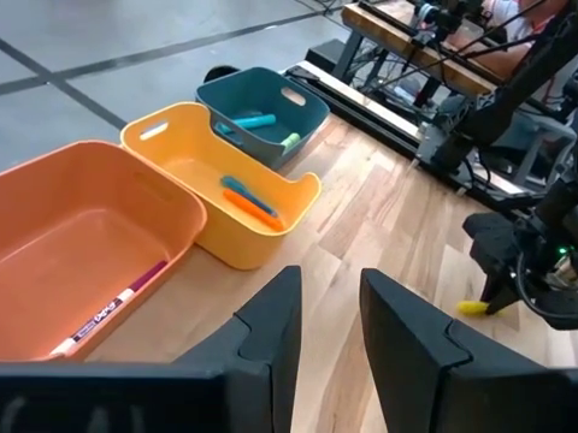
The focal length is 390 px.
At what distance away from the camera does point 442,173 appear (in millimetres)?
768

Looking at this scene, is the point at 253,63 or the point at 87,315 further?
the point at 253,63

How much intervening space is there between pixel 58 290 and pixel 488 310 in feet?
1.664

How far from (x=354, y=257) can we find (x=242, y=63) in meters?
2.761

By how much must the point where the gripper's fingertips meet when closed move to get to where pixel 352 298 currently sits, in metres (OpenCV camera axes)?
(0.062, 0.078, 0.353)

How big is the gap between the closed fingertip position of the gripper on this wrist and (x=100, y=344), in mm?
285

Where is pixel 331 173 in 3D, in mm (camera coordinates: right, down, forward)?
(71, -71, 646)

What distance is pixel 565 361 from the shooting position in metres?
0.522

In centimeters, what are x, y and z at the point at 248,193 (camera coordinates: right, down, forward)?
(-5.2, -3.0, 51.1)

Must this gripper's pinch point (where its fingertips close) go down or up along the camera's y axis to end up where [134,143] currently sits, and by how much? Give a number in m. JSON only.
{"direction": "up", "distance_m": 0.099}

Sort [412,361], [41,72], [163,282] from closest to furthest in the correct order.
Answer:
[412,361] < [163,282] < [41,72]

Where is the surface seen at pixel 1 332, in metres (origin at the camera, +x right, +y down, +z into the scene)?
(-0.217, 0.088, 0.300)

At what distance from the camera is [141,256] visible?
0.393m

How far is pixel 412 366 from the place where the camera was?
0.232 ft

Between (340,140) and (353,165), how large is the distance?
2.99 inches

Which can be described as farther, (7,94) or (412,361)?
(7,94)

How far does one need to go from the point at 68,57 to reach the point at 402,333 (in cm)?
258.1

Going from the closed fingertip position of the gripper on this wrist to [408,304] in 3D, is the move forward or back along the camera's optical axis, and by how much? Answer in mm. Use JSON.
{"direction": "back", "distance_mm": 29}

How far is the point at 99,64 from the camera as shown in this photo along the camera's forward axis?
2.224 m

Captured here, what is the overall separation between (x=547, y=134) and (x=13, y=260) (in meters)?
1.846

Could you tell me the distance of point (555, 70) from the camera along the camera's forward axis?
1.870 ft

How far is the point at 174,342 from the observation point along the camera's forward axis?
13.64 inches

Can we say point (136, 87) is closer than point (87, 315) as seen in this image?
No

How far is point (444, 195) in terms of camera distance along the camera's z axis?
28.98 inches

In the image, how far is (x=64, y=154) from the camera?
356mm

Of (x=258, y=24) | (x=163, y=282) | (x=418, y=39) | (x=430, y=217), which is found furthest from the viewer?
(x=258, y=24)

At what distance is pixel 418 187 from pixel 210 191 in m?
0.408
